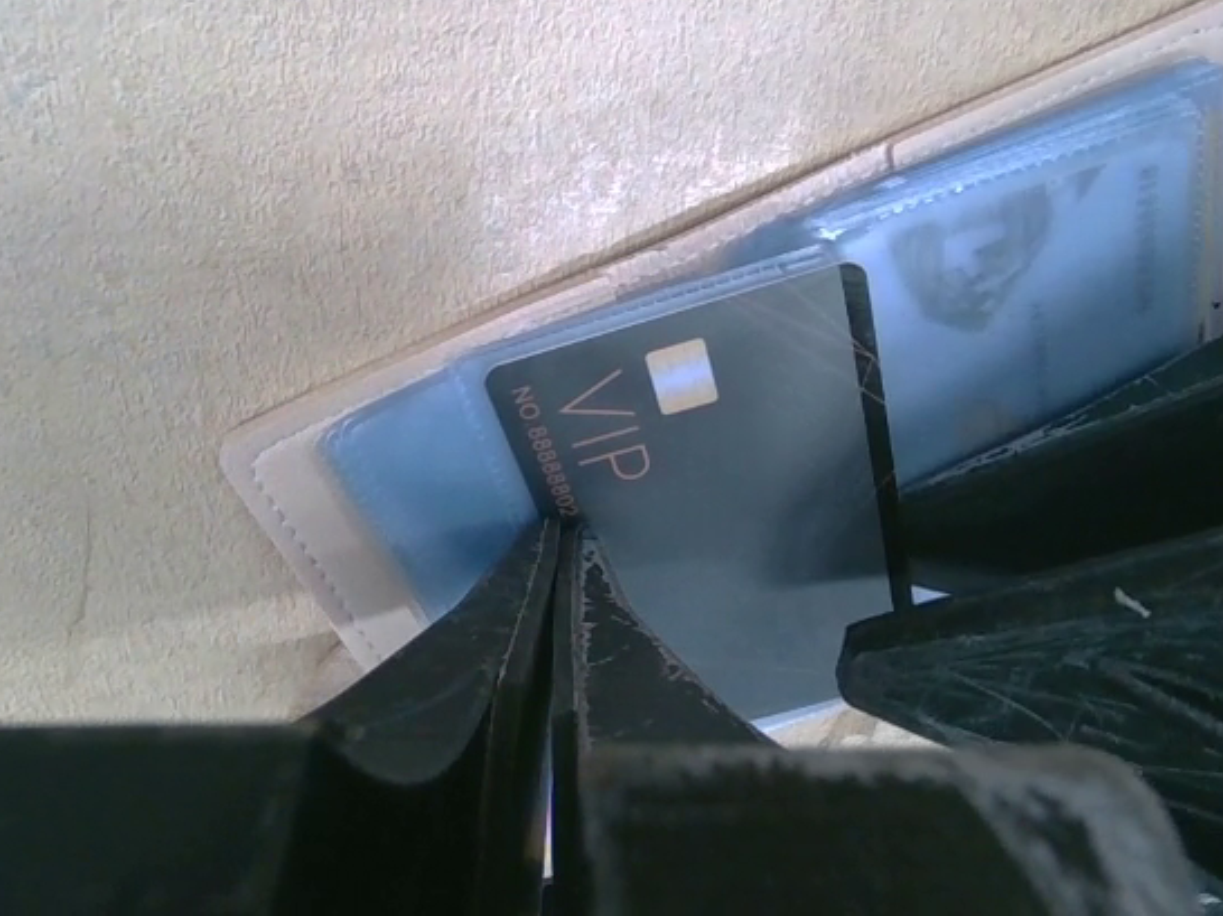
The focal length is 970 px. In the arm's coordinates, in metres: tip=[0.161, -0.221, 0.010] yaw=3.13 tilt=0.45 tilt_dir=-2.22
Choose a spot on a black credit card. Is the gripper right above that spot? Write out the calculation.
Black credit card: pixel (697, 422)
Spot straight below the gripper: (550, 523)
Offset right in the image ≈ 0.021 m
Offset up in the image ≈ 0.020 m
Image right, in the arm's axes = (cos(yaw), sin(yaw)) = (cos(3.13), sin(3.13)) = (-1.000, 0.012)
Image up, in the arm's axes = (-sin(yaw), cos(yaw)) = (-0.012, -1.000)
Move = offset right × image right + offset up × image up = 0.021 × (-1.000, 0.012) + 0.020 × (-0.012, -1.000) = (-0.021, -0.020) m
New position = tip + move = (0.161, -0.221) + (-0.021, -0.020) = (0.140, -0.241) m
Distance to move = √((-0.021)² + (-0.020)²) = 0.029 m
Lined up (within 0.02 m)? 0.029 ≥ 0.02, so no
